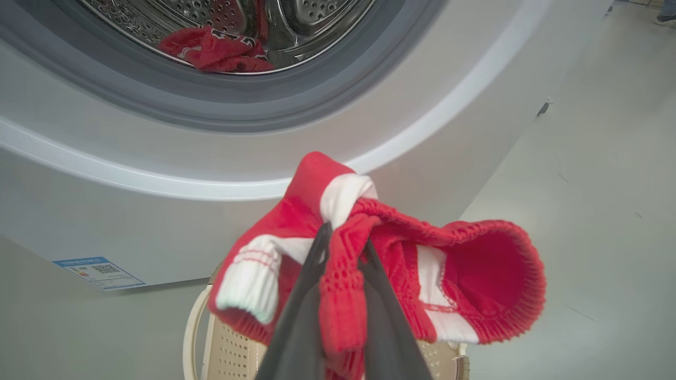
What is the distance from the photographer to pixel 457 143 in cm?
26.8

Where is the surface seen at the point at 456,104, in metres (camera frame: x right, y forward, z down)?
(0.109, 0.236, -0.092)

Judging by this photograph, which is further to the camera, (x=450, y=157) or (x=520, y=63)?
(x=450, y=157)

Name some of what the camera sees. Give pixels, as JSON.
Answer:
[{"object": "steel drum", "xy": [317, 16]}]

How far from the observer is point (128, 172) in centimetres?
24.5

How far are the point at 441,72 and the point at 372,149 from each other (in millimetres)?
95

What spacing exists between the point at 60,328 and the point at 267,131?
0.389 m

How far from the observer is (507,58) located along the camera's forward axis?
0.676 feet

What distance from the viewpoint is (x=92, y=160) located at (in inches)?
9.01

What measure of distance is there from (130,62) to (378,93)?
0.650ft

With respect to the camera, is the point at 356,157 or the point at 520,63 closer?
the point at 520,63

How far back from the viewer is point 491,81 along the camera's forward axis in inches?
8.56

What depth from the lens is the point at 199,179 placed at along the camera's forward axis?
0.273 metres

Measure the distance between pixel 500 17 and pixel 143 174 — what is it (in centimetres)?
34.0

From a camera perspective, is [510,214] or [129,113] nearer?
[129,113]

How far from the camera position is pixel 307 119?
0.799ft

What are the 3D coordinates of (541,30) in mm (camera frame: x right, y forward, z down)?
(154, 187, -132)

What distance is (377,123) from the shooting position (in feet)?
0.839
